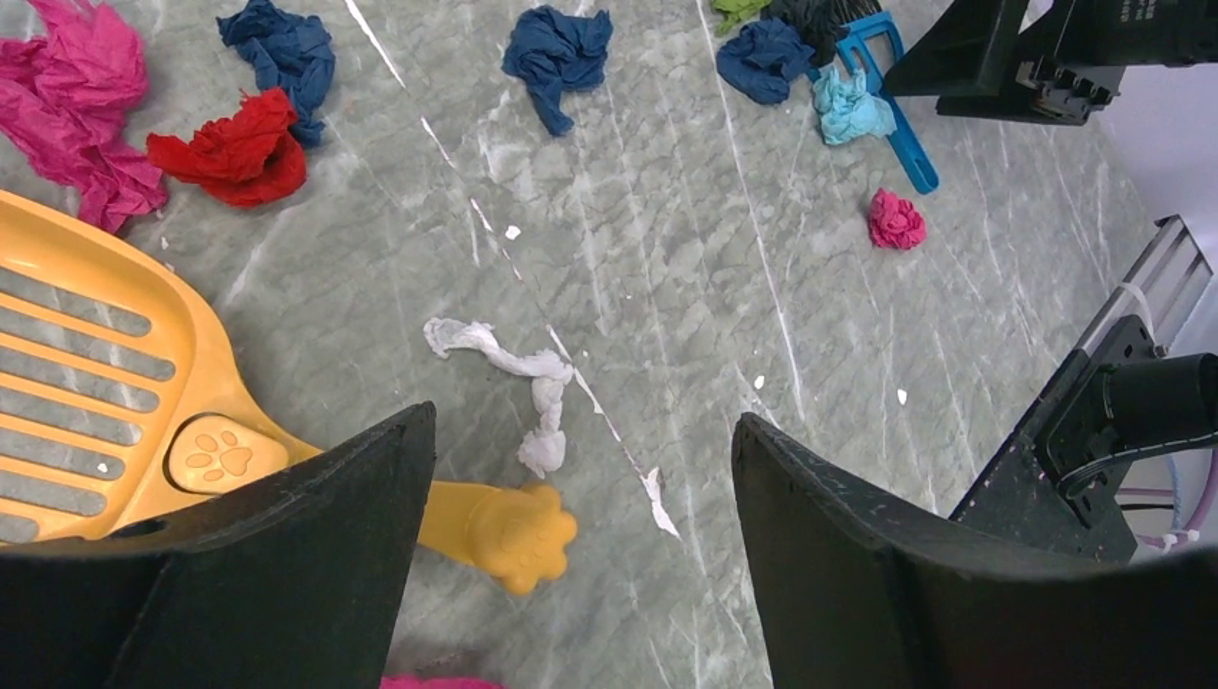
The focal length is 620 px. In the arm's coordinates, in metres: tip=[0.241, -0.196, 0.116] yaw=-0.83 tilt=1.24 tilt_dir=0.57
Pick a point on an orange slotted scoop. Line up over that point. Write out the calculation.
Orange slotted scoop: at (101, 359)
Spot straight below the gripper: (469, 467)
Gap right in the image ≈ -0.120 m
Gap up in the image ≈ 0.026 m
Image right, in the arm's axes = (cos(yaw), sin(yaw)) = (cos(-0.83), sin(-0.83)) = (0.675, -0.738)
Image up, in the arm's axes = (-sin(yaw), cos(yaw)) = (0.738, 0.675)
Move = gap right × image right + gap up × image up = -0.120 × (0.675, -0.738) + 0.026 × (0.738, 0.675) = (-0.062, 0.106) m
Goal = tip + move = (0.241, -0.196) + (-0.062, 0.106) = (0.179, -0.090) m
Length of the move = √((-0.062)² + 0.106²) = 0.123 m
Already lined up (within 0.02 m)? 0.123 ≥ 0.02, so no
